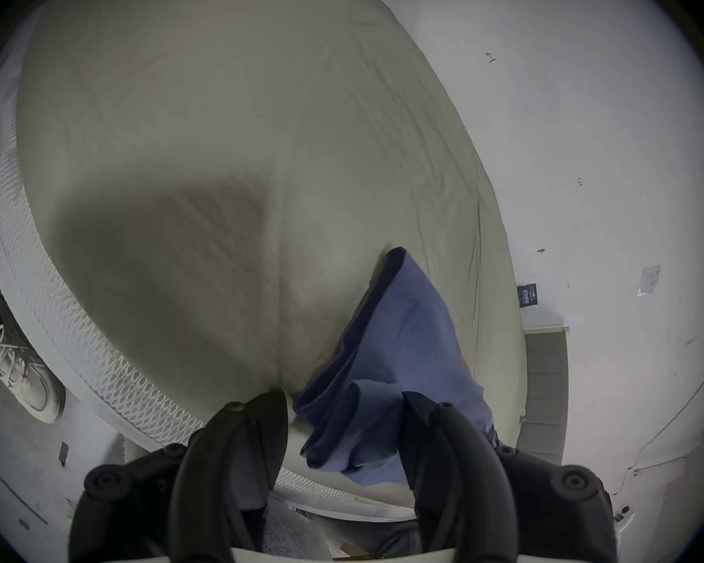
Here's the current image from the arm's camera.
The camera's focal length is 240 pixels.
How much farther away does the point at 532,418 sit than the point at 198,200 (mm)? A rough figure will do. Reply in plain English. I'd say 751 mm.
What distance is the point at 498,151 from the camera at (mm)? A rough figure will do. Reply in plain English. I'd say 822 mm.
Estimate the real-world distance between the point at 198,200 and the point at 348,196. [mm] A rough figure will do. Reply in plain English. Best guess: 97 mm.
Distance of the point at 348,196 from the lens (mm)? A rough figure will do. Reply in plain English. 155 mm, roughly.
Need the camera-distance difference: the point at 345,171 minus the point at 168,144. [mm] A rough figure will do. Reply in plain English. 82 mm farther.
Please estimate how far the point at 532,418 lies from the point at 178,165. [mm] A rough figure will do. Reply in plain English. Around 1467 mm, point to point.
